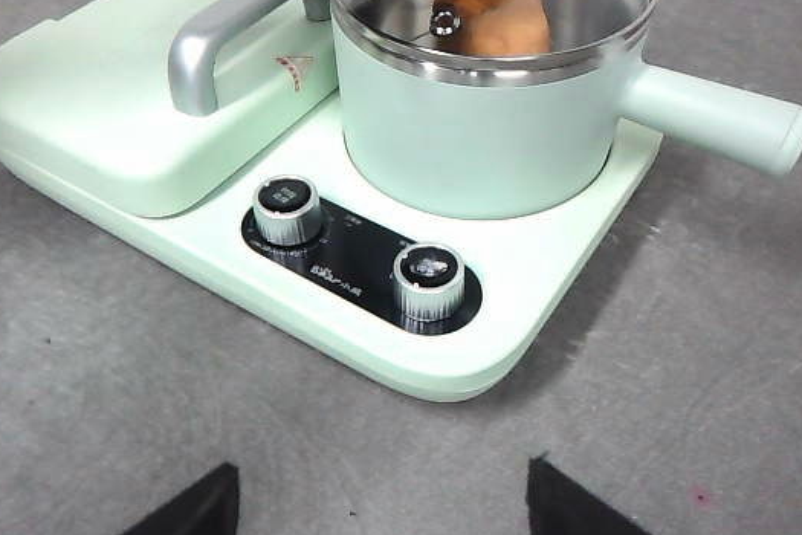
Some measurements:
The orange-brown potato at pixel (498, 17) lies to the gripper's right.
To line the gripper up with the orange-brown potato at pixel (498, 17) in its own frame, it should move 6 cm to the right and 9 cm up.
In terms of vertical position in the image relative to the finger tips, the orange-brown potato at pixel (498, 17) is further up.
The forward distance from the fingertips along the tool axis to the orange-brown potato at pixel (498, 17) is 26 cm.
